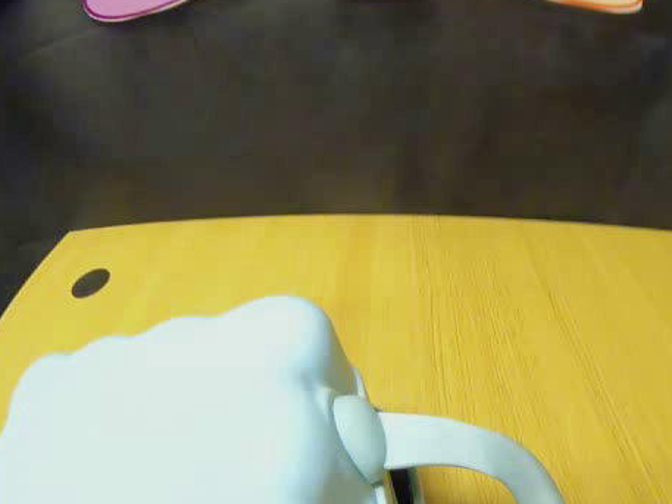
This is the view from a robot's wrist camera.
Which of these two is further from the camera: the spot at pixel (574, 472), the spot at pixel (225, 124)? The spot at pixel (225, 124)
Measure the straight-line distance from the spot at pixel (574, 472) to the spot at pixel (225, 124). 554 millimetres
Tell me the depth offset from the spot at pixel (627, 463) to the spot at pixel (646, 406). 43 millimetres
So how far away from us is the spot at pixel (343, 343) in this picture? 418 millimetres
